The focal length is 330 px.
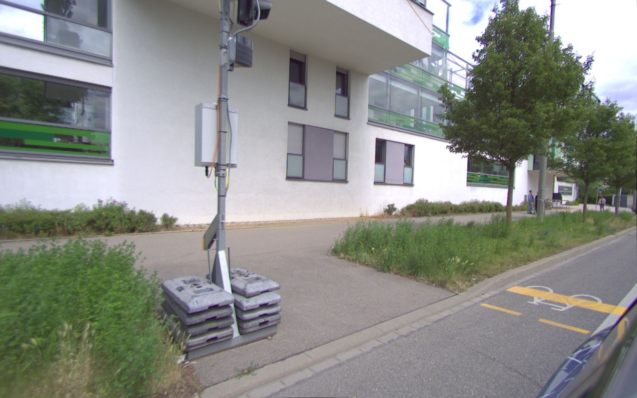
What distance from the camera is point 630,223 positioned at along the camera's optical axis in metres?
17.6

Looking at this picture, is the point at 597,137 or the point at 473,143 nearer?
the point at 473,143

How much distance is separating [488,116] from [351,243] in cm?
587

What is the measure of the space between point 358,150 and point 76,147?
36.8 ft

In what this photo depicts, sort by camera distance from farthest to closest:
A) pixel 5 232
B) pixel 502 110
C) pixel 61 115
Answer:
pixel 61 115 > pixel 502 110 > pixel 5 232

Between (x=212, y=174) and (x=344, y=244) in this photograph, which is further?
(x=212, y=174)

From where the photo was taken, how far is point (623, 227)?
15750 millimetres

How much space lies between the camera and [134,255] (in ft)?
21.0

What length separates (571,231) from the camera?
1253 cm

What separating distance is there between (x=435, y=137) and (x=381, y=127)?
5.19 metres

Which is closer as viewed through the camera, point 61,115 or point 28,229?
point 28,229

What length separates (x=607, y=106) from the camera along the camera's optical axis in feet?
54.1

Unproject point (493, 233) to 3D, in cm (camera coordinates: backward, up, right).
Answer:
(-1054, -117, 574)

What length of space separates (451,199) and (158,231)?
18.6 meters

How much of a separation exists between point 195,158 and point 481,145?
9243mm

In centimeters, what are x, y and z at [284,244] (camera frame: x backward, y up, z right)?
(-810, -117, -74)

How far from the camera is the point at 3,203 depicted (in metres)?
8.04

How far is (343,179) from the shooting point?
15.5 metres

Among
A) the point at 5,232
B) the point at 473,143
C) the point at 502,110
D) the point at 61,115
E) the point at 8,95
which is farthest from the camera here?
the point at 61,115

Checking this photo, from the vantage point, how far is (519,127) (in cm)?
907

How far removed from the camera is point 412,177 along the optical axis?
19101 millimetres

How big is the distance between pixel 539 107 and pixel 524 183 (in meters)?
25.0

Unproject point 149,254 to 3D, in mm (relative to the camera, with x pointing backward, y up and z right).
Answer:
(-6548, -1127, -3279)
